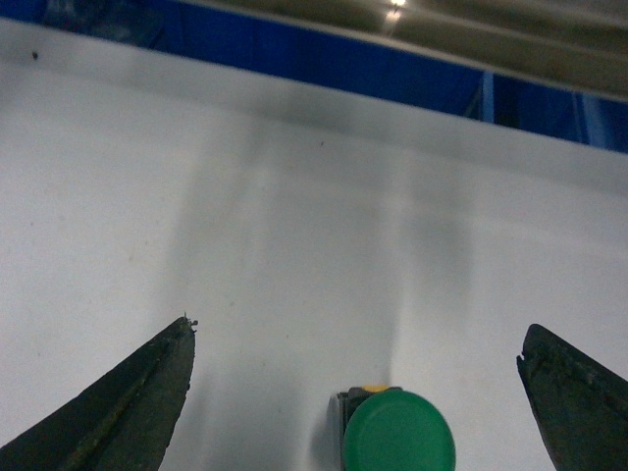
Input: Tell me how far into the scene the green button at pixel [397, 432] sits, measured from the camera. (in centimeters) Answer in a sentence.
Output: The camera is separated from the green button at pixel [397, 432] by 11.5 cm.
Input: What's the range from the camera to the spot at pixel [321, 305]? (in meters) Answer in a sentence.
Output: The spot at pixel [321, 305] sits 0.226 m from the camera.
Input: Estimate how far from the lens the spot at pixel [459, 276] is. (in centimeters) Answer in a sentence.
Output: The depth of the spot at pixel [459, 276] is 24.6 cm.
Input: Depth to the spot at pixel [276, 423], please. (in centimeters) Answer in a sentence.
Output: The z-distance from the camera to the spot at pixel [276, 423] is 19.8 cm.
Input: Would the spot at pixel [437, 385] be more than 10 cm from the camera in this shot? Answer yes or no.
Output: Yes.
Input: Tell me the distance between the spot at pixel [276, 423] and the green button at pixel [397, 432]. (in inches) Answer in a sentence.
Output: A straight line from the spot at pixel [276, 423] to the green button at pixel [397, 432] would be 4.0 in long.
